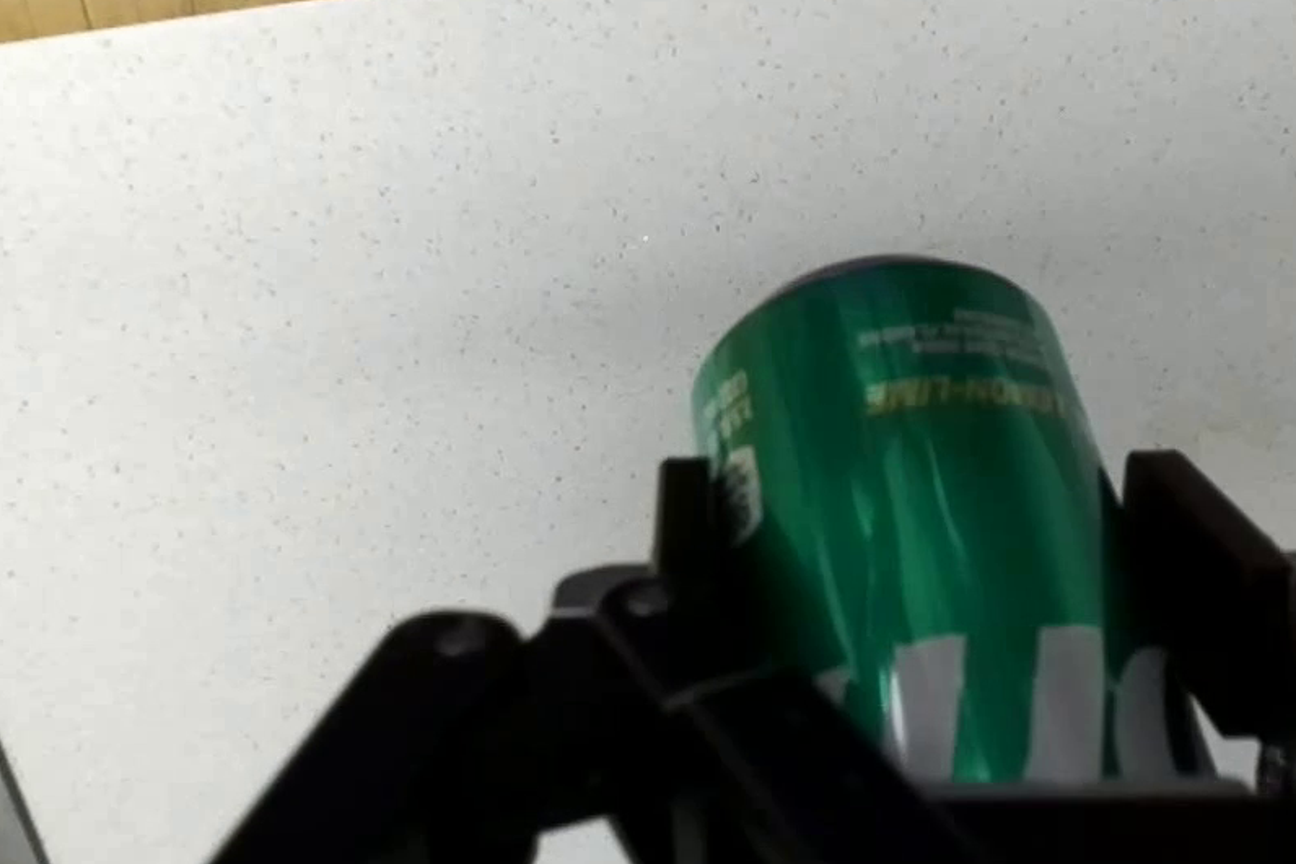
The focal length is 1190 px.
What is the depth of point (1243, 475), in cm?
67.6
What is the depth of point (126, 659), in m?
0.639
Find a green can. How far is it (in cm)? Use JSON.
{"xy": [893, 427], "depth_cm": 14.6}
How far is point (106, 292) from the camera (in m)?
0.573
